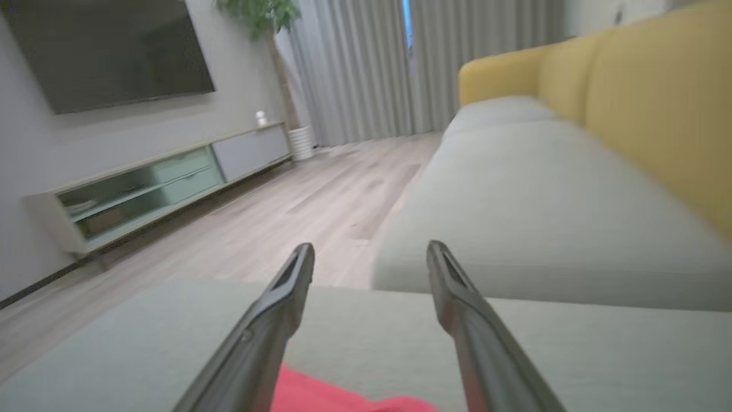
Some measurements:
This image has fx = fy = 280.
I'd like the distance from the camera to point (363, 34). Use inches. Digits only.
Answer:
126.0
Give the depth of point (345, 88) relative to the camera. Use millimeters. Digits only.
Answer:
3552
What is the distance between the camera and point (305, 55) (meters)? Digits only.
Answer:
3.517
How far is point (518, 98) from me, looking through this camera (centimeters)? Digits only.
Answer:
200.3
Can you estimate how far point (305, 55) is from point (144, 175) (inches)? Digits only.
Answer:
102.6
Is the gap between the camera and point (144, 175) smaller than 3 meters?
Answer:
Yes
